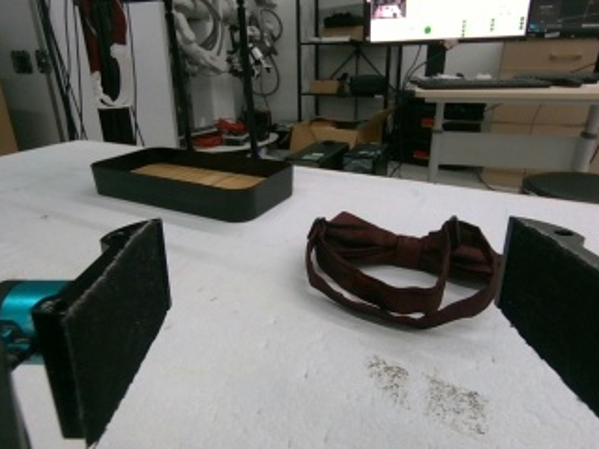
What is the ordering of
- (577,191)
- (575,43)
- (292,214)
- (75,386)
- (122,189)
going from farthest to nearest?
(575,43)
(577,191)
(122,189)
(292,214)
(75,386)

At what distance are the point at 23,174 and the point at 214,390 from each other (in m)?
0.46

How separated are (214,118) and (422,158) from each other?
157.7cm

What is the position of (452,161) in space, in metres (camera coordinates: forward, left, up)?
(1.859, -0.691, 0.284)

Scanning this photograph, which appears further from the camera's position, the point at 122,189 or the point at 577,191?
the point at 577,191

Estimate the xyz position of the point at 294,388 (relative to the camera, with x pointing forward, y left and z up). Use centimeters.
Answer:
(17.6, 0.2, -7.1)

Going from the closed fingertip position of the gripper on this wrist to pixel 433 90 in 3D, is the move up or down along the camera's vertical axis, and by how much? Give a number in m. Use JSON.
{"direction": "up", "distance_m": 0.451}

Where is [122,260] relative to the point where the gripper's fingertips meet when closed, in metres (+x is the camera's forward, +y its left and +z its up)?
(-0.039, 0.039, 0.000)

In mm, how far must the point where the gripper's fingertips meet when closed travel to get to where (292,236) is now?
205

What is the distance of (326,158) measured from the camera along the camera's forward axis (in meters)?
1.72

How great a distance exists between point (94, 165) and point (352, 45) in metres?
2.97

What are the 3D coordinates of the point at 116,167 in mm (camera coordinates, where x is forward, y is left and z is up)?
(446, 203, 63)

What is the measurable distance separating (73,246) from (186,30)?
8.705ft

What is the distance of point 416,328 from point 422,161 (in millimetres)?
2840

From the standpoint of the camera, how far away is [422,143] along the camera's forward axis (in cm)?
283.8

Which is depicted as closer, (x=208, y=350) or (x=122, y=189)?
(x=208, y=350)

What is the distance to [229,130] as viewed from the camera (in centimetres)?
300.7

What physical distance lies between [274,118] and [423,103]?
136.4 centimetres

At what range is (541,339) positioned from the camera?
0.288 ft

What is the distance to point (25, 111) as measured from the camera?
2090mm

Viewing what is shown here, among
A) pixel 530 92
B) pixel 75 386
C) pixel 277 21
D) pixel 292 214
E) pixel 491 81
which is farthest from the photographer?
pixel 277 21

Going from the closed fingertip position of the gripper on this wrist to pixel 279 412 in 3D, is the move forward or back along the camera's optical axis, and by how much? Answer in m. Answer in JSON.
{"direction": "forward", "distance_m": 0.051}

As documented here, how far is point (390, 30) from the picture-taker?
5.310 feet

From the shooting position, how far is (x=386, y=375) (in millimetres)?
183

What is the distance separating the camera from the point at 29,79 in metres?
1.99

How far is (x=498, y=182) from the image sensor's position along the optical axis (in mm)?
2513

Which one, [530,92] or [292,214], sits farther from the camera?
[530,92]
